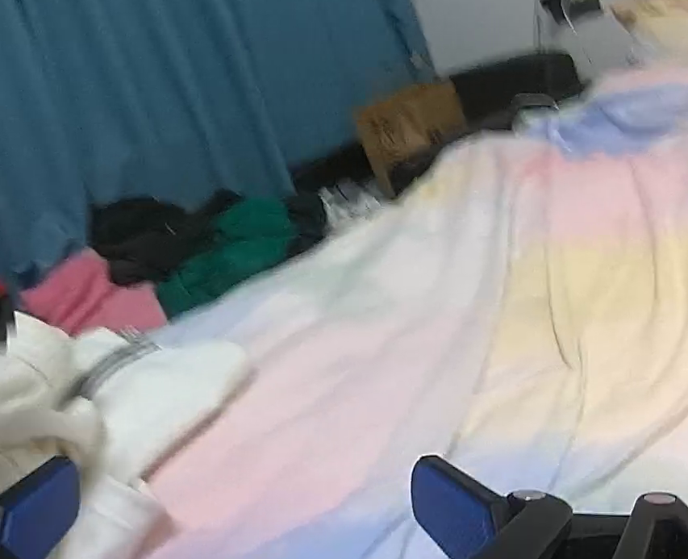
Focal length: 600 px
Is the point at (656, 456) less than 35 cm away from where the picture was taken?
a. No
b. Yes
b. Yes
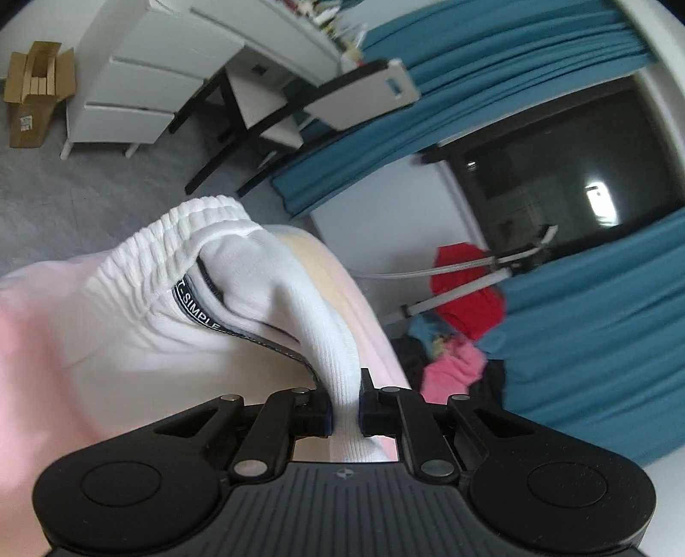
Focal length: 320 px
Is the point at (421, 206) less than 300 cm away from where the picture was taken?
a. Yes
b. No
a. Yes
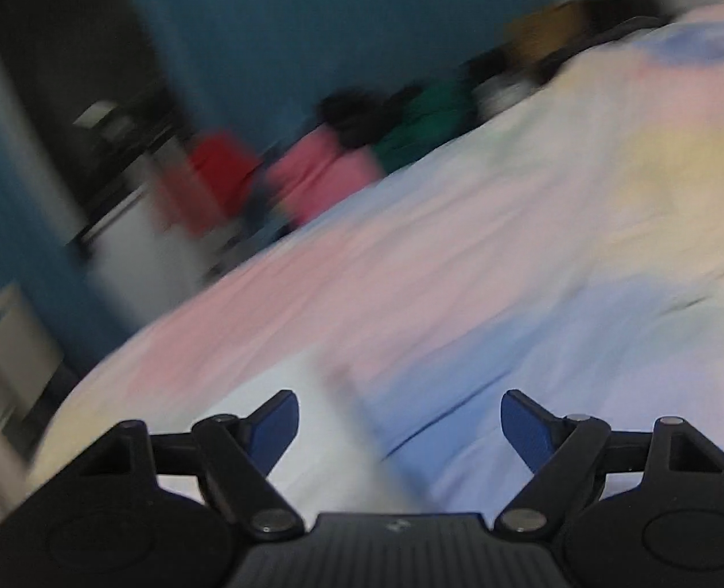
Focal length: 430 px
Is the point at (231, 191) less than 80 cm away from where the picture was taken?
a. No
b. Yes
a. No
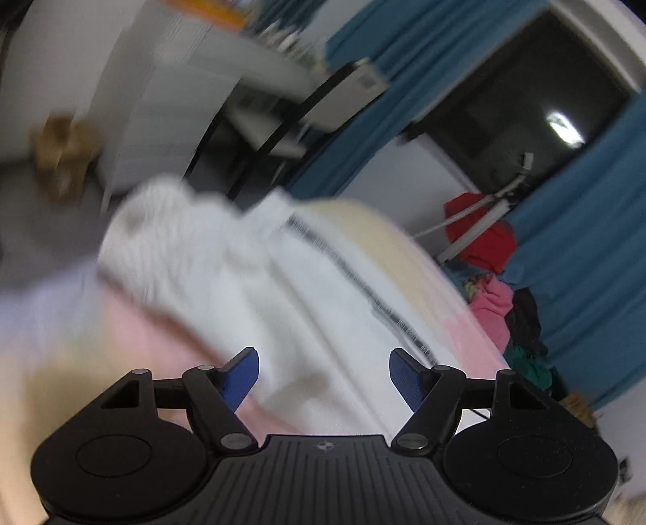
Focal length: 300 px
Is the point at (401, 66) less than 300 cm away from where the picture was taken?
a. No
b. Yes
b. Yes
